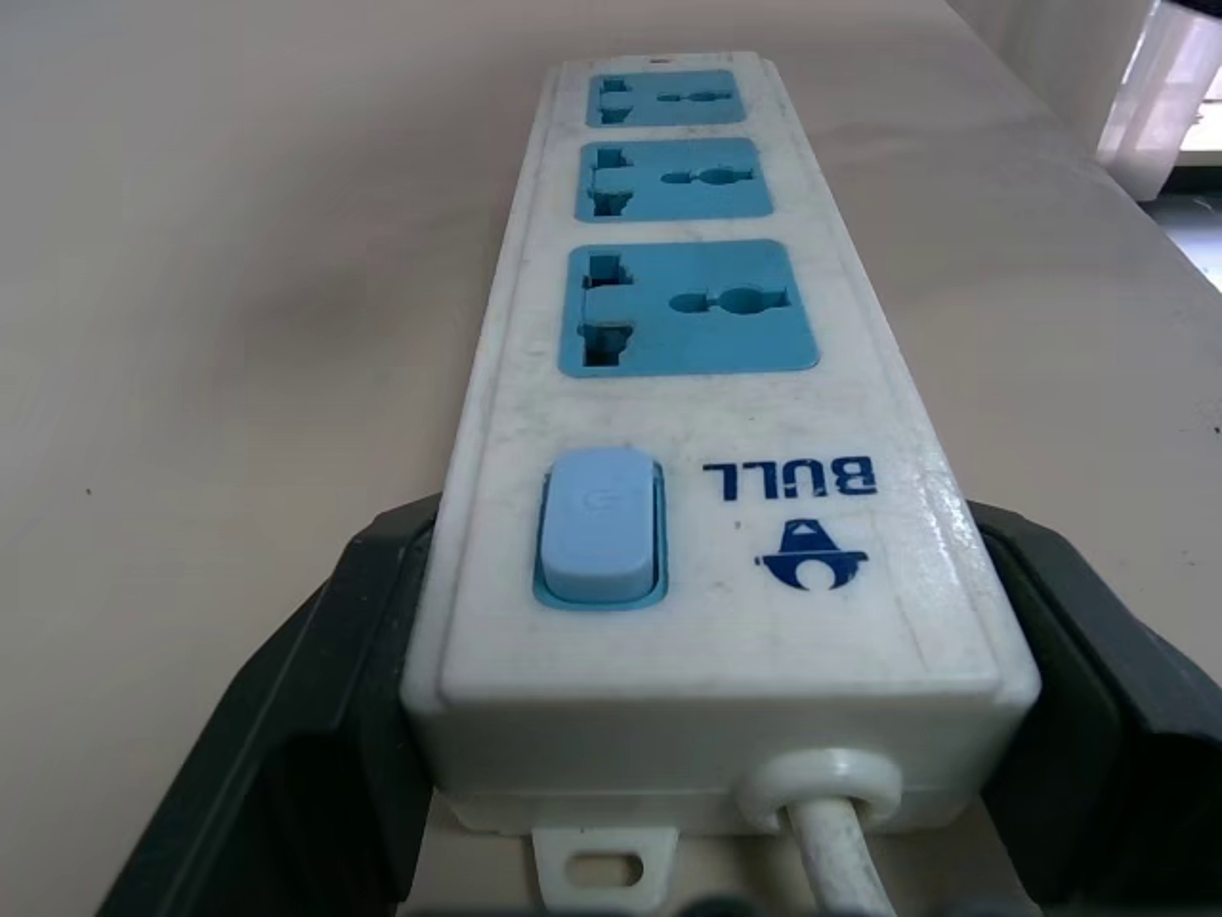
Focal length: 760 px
camera to the pale blue switch distance pls
(in meters) Number only. Not visible? Then just say none.
Answer:
0.071
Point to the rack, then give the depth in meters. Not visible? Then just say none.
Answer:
none
